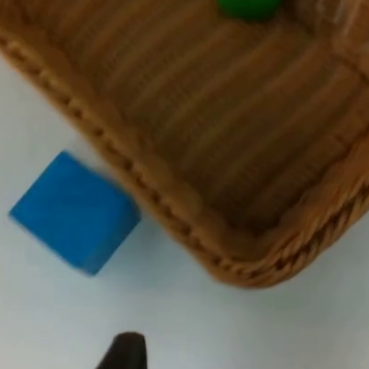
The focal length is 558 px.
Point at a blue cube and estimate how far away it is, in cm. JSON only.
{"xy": [72, 211], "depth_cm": 30.4}
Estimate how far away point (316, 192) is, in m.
0.317
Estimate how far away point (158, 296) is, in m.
0.340
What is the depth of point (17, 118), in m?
0.370
